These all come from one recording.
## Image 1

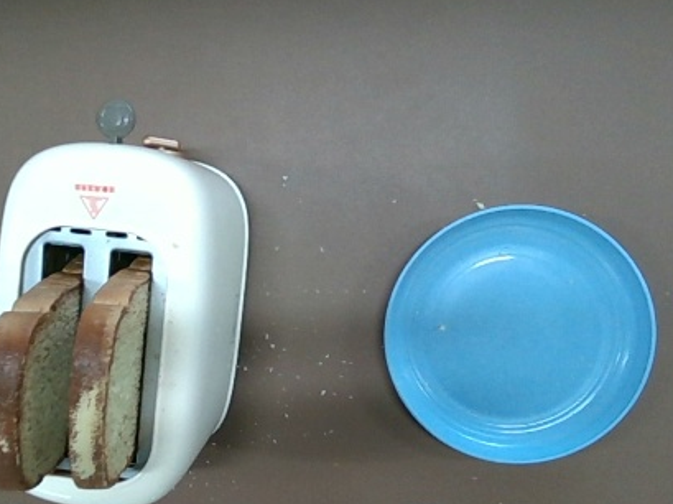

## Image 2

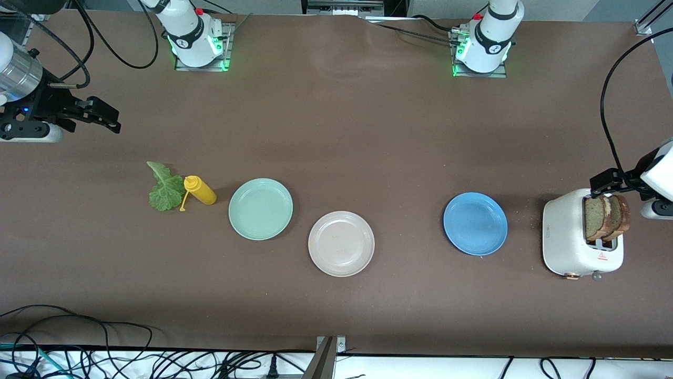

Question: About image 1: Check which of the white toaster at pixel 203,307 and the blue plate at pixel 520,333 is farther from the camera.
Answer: the blue plate

